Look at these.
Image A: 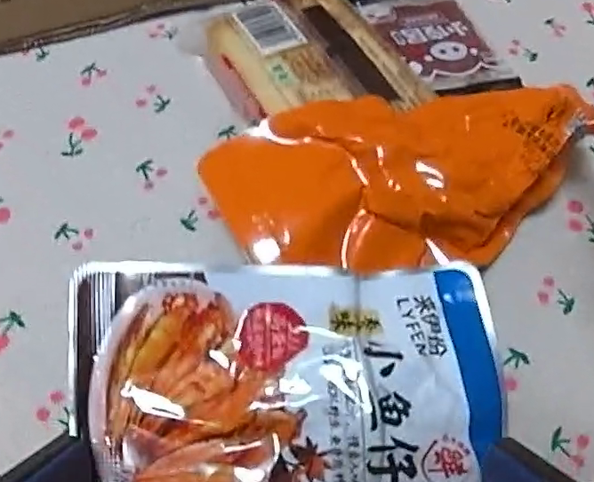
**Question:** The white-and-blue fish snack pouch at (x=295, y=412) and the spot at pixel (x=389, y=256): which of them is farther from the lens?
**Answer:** The spot at pixel (x=389, y=256).

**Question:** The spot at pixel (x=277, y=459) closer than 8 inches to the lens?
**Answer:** Yes.

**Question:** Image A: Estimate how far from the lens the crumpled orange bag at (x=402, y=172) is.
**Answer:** Approximately 7.1 inches.

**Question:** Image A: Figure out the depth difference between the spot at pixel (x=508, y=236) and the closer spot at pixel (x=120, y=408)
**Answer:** Approximately 2.0 inches.

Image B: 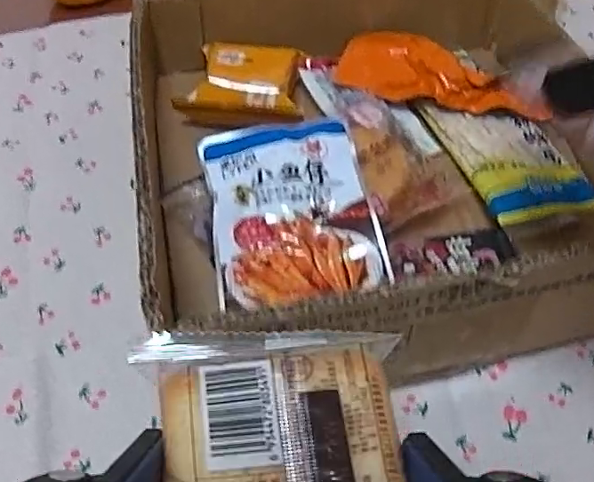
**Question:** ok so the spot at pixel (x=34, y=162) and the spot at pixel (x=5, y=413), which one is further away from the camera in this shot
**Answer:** The spot at pixel (x=34, y=162).

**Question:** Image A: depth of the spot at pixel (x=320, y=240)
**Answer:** Approximately 6.9 inches.

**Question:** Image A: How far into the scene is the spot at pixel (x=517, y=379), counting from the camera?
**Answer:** Approximately 7.0 inches.

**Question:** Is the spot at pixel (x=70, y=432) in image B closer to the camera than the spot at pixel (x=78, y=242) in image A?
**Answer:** No.

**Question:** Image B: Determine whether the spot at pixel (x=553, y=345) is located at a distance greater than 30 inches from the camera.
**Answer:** No.

